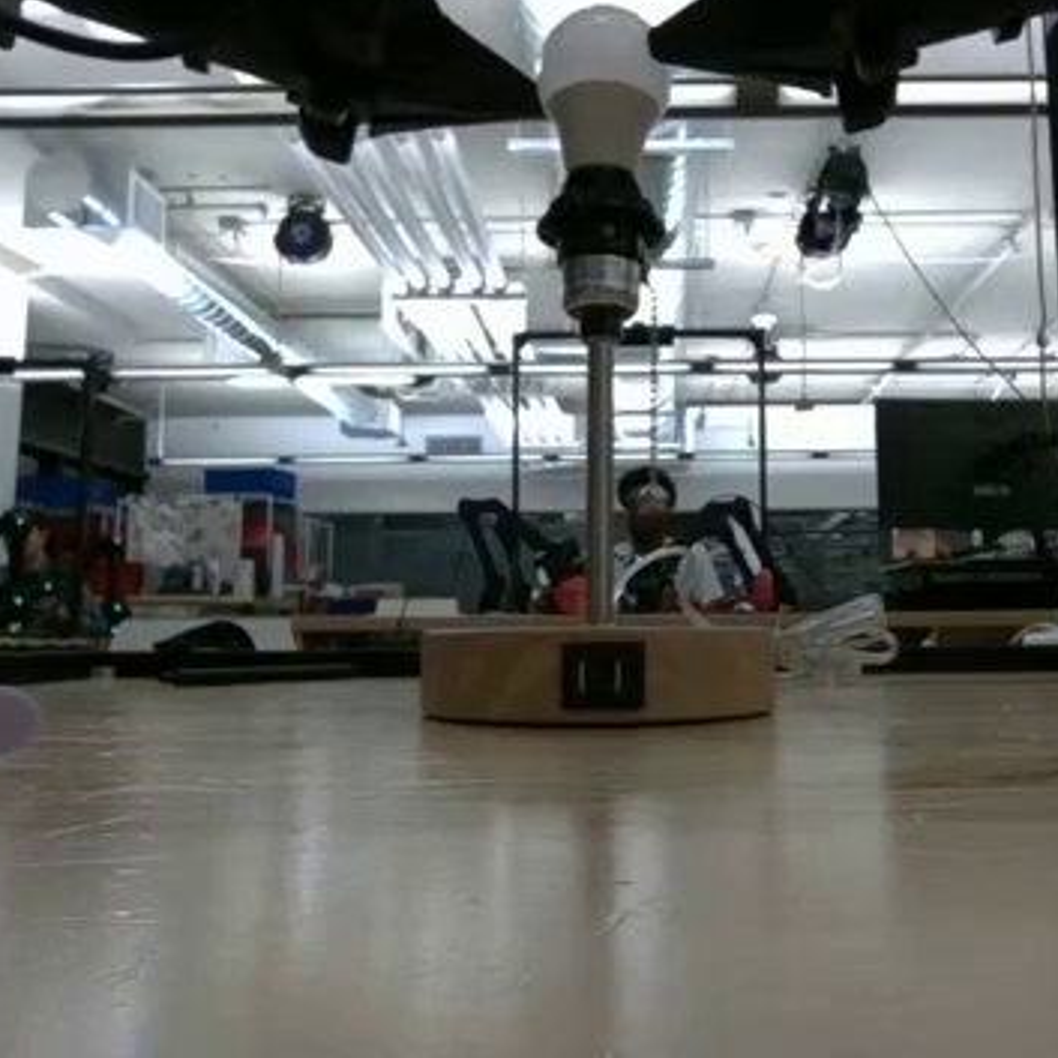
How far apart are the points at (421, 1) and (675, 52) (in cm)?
10.5
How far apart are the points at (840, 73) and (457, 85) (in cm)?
19.1
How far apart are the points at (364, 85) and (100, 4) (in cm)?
10.0
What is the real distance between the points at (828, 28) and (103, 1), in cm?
27.3
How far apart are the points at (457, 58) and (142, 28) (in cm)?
12.0
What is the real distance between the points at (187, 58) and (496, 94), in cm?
12.5
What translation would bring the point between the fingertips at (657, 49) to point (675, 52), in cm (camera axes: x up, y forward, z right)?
-0.5, -0.8, 0.7
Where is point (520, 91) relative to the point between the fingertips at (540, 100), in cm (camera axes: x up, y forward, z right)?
0.0, -1.0, -0.8
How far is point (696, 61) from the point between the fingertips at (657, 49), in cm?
1.9
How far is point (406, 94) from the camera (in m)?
0.394
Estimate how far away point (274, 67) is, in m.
0.391
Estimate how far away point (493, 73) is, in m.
0.416
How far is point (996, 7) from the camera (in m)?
0.371
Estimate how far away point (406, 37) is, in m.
0.401
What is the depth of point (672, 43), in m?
0.403
